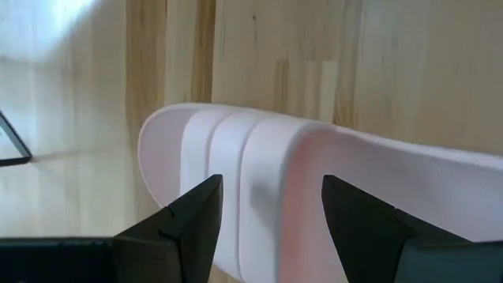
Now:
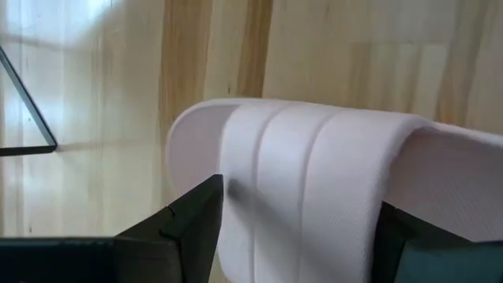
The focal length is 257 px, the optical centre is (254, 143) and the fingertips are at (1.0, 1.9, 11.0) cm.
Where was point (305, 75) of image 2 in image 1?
[243, 84]
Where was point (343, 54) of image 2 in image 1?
[268, 68]
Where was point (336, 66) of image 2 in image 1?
[264, 77]
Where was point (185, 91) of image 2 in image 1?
[148, 100]
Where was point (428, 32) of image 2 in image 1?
[324, 50]
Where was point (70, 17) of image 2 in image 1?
[37, 34]
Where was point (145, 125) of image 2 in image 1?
[115, 132]
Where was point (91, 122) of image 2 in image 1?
[64, 132]
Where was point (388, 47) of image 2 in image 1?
[298, 63]
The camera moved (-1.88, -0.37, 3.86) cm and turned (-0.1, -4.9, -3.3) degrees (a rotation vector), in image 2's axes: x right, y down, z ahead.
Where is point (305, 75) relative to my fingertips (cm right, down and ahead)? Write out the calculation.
Same point in image 1: (243, 84)
Lens distortion: small
With the camera's turn undone = (243, 84) rotated by (0.1, 4.9, 3.3) degrees = (268, 84)
Shift in x = 268 - 305 = -37 px
Pixels from centre = 268 - 254 = 14 px
Depth = (focal length * move right - pixels from centre * move ahead) / shift = (257 * (-1.88) - 14 * 3.86) / (-37) = (-483.16 - 54.04) / (-37) = -537.2 / (-37) = 14.5 cm
Right of the camera = (x - centre x) * depth / focal length = (305 - 254) * 14.5 / 257 = 2.9 cm
Down from the camera = (y - centre y) * depth / focal length = (75 - 143) * 14.5 / 257 = -3.8 cm
From the fingertips = (right, down, depth) - fingertips = (2.9, -3.8, 14.5) - (1.0, 1.9, 11.0) = (1.9, -5.7, 3.5) cm
Is that point where the fingertips would close? no
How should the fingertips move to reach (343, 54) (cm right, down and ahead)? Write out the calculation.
Same point in image 1: (268, 68)
Lens distortion: small
With the camera's turn undone = (268, 68) rotated by (0.1, 4.9, 3.3) degrees = (295, 68)
Shift in x = 295 - 343 = -48 px
Pixels from centre = 295 - 254 = 41 px
Depth = (focal length * move right - pixels from centre * move ahead) / shift = (257 * (-1.88) - 41 * 3.86) / (-48) = (-483.16 - 158.26) / (-48) = -641.42 / (-48) = 13.4 cm
Right of the camera = (x - centre x) * depth / focal length = (343 - 254) * 13.4 / 257 = 4.6 cm
Down from the camera = (y - centre y) * depth / focal length = (54 - 143) * 13.4 / 257 = -4.6 cm
From the fingertips = (right, down, depth) - fingertips = (4.6, -4.6, 13.4) - (1.0, 1.9, 11.0) = (3.6, -6.5, 2.4) cm
Is that point where the fingertips would close? no
